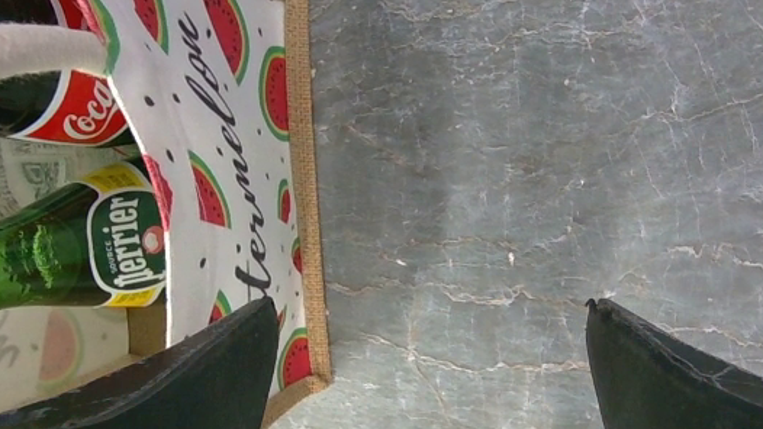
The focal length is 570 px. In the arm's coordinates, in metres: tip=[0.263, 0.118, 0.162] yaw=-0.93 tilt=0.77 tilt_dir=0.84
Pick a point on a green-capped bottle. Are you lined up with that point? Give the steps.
Green-capped bottle: pixel (86, 245)
Spot straight below the gripper: (488, 246)
Gap right in the image ≈ -0.120 m
Gap up in the image ≈ 0.015 m
Image right, in the arm's axes = (cos(yaw), sin(yaw)) = (cos(-0.93), sin(-0.93)) = (0.598, -0.802)
Image up, in the arm's axes = (-sin(yaw), cos(yaw)) = (0.802, 0.598)
Move = gap right * image right + gap up * image up = -0.120 * (0.598, -0.802) + 0.015 * (0.802, 0.598) = (-0.060, 0.105) m
New position = tip + move = (0.263, 0.118) + (-0.060, 0.105) = (0.203, 0.223) m
Distance to move = sqrt((-0.060)^2 + 0.105^2) = 0.121 m
Lined up (within 0.02 m)? 0.121 >= 0.02, so no
